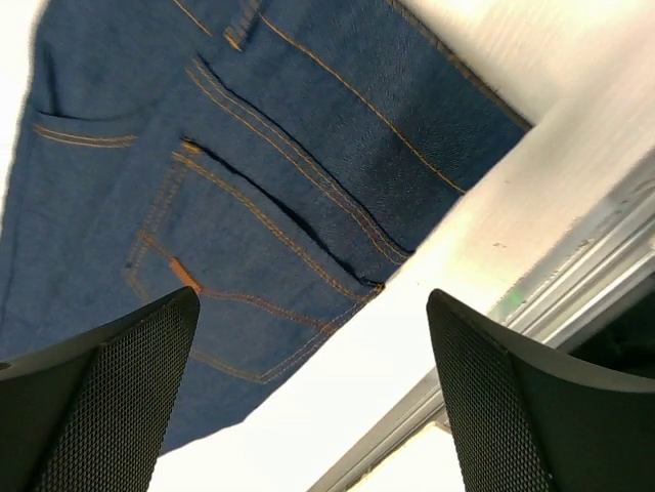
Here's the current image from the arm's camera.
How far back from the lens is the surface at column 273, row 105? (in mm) Around 198 mm.
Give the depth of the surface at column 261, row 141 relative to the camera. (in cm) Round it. Around 21 cm.
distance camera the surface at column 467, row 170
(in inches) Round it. Around 7 in.
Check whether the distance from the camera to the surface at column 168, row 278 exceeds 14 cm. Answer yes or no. Yes.
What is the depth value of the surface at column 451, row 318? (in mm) Around 122 mm.
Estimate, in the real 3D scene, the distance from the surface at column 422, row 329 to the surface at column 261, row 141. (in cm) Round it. Around 17 cm.
